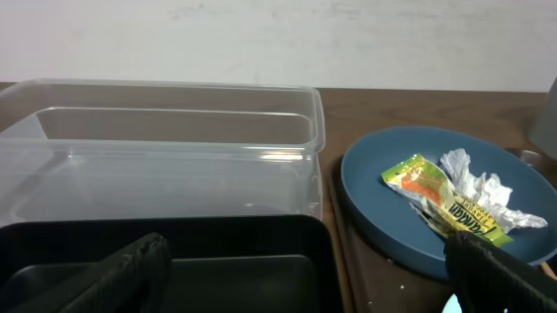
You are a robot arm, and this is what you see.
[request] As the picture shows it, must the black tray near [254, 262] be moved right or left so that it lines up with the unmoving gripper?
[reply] Right
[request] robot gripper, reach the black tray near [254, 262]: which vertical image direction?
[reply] Down
